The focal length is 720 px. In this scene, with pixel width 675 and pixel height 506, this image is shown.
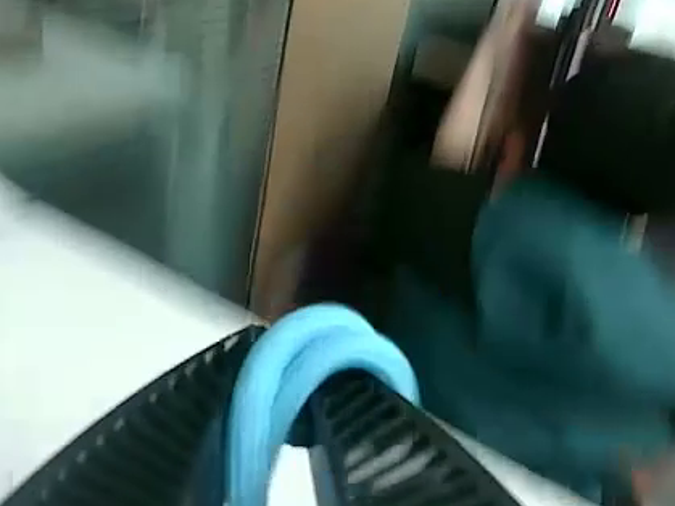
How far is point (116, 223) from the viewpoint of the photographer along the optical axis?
1040 mm

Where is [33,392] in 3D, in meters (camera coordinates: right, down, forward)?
(-0.231, 0.106, 0.546)

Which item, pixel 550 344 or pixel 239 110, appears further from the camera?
pixel 239 110

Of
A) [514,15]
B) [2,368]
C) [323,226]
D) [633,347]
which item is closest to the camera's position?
[2,368]

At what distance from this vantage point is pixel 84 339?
60.7 centimetres

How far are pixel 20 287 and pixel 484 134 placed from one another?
2.607ft

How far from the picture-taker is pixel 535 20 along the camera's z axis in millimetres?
1077

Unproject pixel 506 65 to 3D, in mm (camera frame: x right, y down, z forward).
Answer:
(262, -291, 1130)

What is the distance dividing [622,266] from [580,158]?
0.128m

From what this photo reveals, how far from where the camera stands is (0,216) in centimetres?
73.0

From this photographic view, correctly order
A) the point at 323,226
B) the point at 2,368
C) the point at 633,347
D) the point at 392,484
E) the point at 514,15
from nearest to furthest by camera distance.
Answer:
the point at 392,484 → the point at 2,368 → the point at 633,347 → the point at 514,15 → the point at 323,226

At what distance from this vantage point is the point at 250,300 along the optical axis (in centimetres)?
139.1

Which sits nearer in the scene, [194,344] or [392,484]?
[392,484]

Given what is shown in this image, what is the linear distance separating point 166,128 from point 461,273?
474 millimetres

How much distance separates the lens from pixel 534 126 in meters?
1.318

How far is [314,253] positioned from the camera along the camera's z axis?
5.067 feet

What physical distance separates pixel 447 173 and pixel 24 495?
932 millimetres

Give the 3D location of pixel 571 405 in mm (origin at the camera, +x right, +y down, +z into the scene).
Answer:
(264, 172, 836)

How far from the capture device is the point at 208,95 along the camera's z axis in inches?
42.18

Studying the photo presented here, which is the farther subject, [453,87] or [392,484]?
[453,87]

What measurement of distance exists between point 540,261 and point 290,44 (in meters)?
0.566

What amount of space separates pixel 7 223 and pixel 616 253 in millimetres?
651

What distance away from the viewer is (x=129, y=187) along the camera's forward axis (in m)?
1.030
